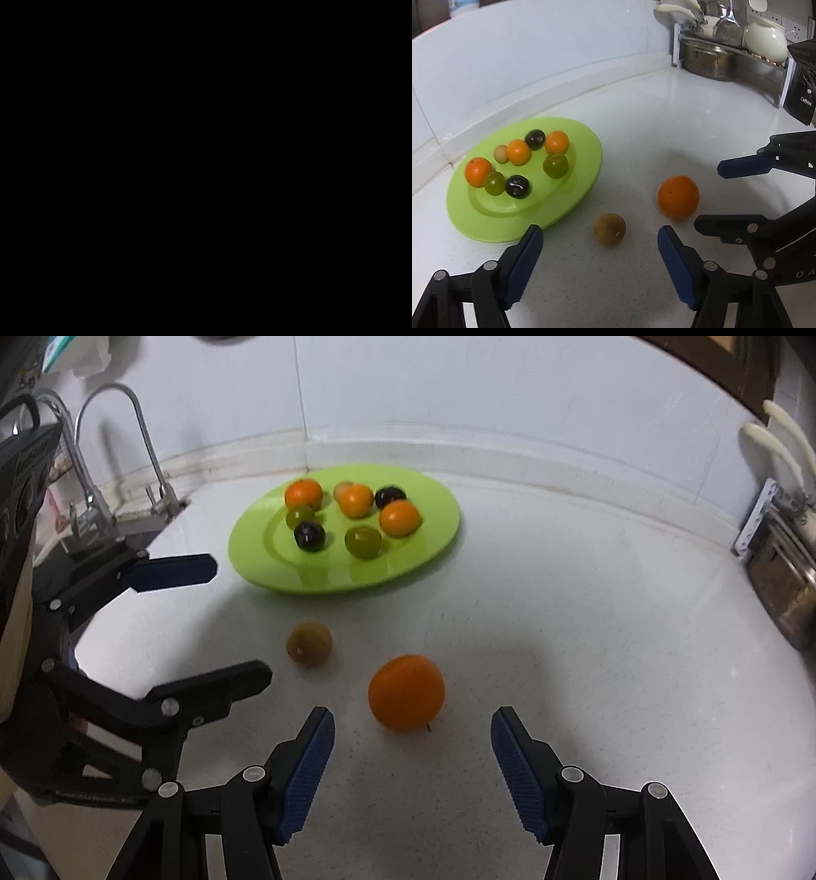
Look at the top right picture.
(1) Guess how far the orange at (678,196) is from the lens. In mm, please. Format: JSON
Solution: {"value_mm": 159}
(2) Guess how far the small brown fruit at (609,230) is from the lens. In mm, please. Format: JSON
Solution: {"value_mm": 148}
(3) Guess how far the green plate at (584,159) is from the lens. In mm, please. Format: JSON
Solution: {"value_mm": 225}
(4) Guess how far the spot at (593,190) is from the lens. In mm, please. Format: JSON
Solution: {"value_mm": 210}
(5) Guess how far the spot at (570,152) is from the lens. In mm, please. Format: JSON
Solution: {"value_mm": 247}
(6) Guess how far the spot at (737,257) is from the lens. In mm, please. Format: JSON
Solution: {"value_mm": 139}
